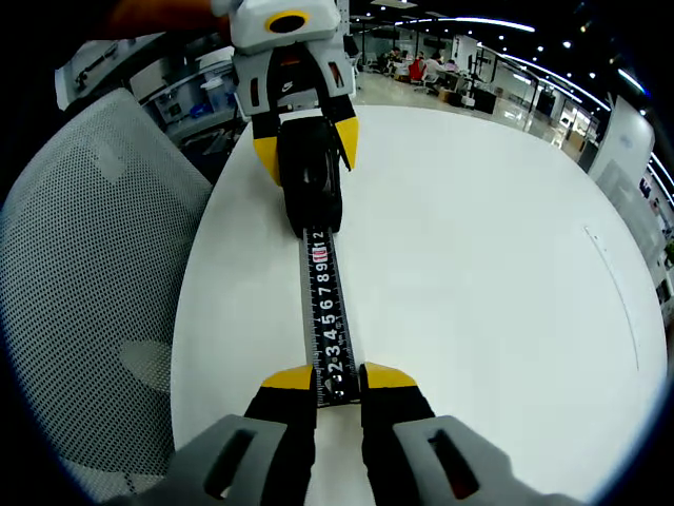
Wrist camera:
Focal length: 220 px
Along the optical axis, pixel (378, 123) is offset behind pixel (154, 268) by 18.8 centimetres.
Along the optical axis, pixel (501, 170) is offset behind pixel (277, 141) by 12.1 centimetres.
Along the optical axis, pixel (448, 251) is offset behind pixel (234, 312) by 2.8 centimetres.
